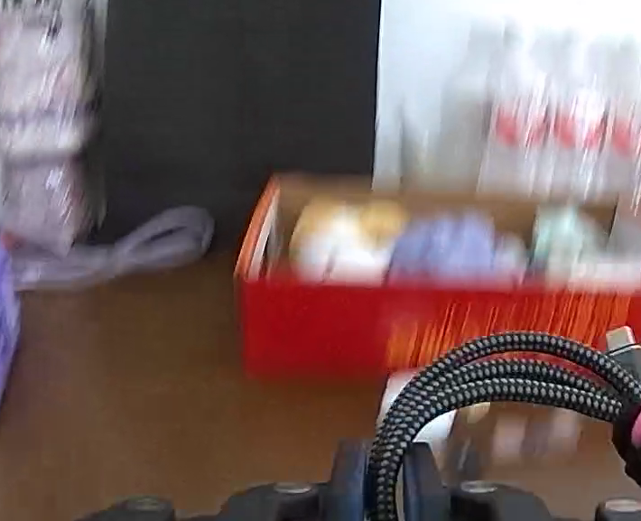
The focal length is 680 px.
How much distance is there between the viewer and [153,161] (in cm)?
60.7

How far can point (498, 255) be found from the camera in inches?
20.08

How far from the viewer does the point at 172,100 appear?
1.940ft

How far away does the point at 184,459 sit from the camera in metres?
0.331

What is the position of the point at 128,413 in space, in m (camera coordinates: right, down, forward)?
(-0.111, 0.086, 0.371)

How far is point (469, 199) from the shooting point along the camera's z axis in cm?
59.4

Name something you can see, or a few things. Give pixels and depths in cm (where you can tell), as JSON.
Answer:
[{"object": "black paper bag", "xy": [246, 65], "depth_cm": 57.9}, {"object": "red cardboard box", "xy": [480, 318]}, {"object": "coiled black braided cable", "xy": [507, 382]}, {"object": "flower vase", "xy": [38, 119], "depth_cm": 59.2}]

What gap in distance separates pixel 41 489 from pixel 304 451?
13.8 centimetres

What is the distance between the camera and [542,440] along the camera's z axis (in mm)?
346

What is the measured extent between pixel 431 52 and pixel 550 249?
258 mm

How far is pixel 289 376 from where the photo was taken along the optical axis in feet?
1.346

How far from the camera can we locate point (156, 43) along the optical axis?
57.7cm

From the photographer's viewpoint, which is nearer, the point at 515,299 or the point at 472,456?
the point at 472,456

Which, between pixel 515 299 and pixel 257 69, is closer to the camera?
pixel 515 299

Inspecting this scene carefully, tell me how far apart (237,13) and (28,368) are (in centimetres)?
34.6

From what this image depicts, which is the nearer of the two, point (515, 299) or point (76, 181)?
point (515, 299)

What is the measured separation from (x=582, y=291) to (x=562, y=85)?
0.341m

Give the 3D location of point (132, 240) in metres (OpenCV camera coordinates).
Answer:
(-0.165, -0.018, 0.576)
